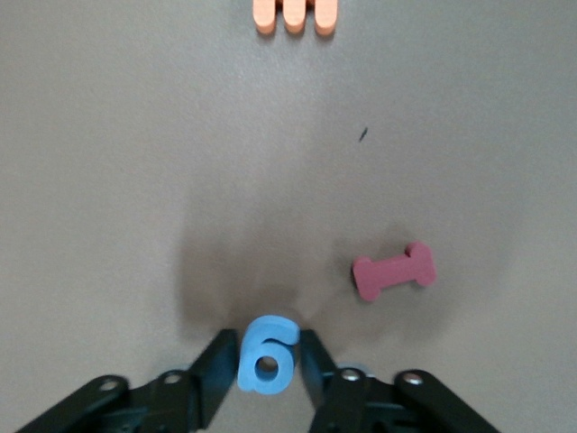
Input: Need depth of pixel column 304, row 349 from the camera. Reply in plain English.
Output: The z-distance from the camera to pixel column 304, row 349 is 13.5 cm.
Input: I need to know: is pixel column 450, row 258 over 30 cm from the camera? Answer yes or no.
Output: no
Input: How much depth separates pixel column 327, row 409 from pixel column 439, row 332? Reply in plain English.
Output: Pixel column 439, row 332 is farther from the camera than pixel column 327, row 409 by 5.7 cm.
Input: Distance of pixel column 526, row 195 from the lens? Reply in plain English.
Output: The distance between the lens and pixel column 526, row 195 is 14.4 cm.
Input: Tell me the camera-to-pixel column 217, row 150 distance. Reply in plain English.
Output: From the lens, pixel column 217, row 150 is about 14.5 cm away.
